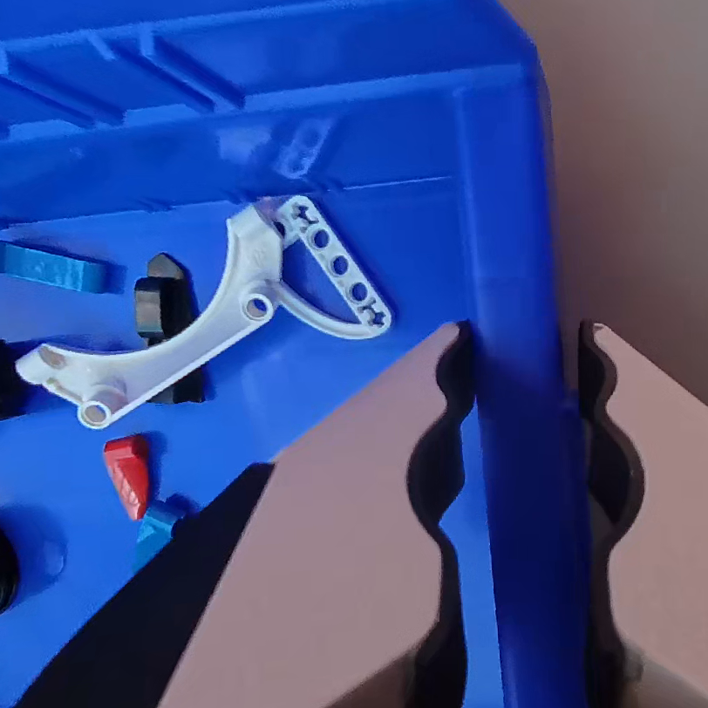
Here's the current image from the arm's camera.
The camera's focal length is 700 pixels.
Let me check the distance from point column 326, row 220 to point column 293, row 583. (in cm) About 11.4 cm
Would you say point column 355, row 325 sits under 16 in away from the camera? Yes
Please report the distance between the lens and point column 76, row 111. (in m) About 0.145 m
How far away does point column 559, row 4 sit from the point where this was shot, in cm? About 16.6 cm
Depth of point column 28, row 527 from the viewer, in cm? About 21.8 cm
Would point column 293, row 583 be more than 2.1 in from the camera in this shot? Yes
